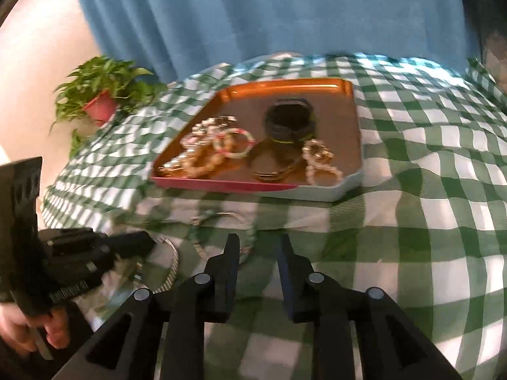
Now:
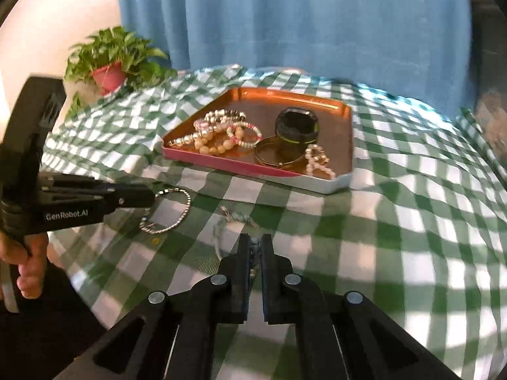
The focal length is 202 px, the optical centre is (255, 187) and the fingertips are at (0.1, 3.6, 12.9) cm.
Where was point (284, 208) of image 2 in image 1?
[285, 230]
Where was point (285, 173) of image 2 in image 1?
[279, 186]
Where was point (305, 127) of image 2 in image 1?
[300, 120]
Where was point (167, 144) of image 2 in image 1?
[158, 170]
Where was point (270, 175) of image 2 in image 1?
[264, 190]
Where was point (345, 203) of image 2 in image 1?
[357, 212]
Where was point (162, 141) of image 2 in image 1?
[152, 169]
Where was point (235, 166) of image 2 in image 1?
[225, 186]
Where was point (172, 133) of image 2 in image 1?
[161, 157]
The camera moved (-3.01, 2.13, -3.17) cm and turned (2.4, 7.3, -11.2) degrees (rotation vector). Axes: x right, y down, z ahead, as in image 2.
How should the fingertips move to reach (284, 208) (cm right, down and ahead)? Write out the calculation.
Same point in image 1: (285, 230)
Lens distortion: small
With the camera's turn undone = (285, 230) rotated by (-2.4, -7.3, 11.2) degrees = (250, 241)
Disparity in x = 250 − 284 = -34 px
Pixels from centre = 250 − 255 = -5 px
Depth = (focal length × move right − pixels from centre × move ahead) / disparity = (202 × (-3.01) − (-5) × (-3.17)) / (-34) = (-608.02 − 15.85) / (-34) = -623.87 / (-34) = 18.3 cm
Right of the camera = (x − centre x) × depth / focal length = (284 − 255) × 18.3 / 202 = 2.6 cm
Down from the camera = (y − centre y) × depth / focal length = (208 − 187) × 18.3 / 202 = 1.9 cm
From the fingertips = (right, down, depth) − fingertips = (2.6, 1.9, 18.3) − (0.1, 3.6, 12.9) = (2.5, -1.7, 5.4) cm
Between the fingers? no
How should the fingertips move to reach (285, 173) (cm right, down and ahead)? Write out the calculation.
Same point in image 1: (279, 186)
Lens distortion: small
With the camera's turn undone = (279, 186) rotated by (-2.4, -7.3, 11.2) degrees = (252, 197)
Disparity in x = 252 − 285 = -33 px
Pixels from centre = 252 − 255 = -3 px
Depth = (focal length × move right − pixels from centre × move ahead) / disparity = (202 × (-3.01) − (-3) × (-3.17)) / (-33) = (-608.02 − 9.51) / (-33) = -617.53 / (-33) = 18.7 cm
Right of the camera = (x − centre x) × depth / focal length = (285 − 255) × 18.7 / 202 = 2.8 cm
Down from the camera = (y − centre y) × depth / focal length = (173 − 187) × 18.7 / 202 = -1.3 cm
From the fingertips = (right, down, depth) − fingertips = (2.8, -1.3, 18.7) − (0.1, 3.6, 12.9) = (2.7, -4.9, 5.8) cm
Between the fingers? no
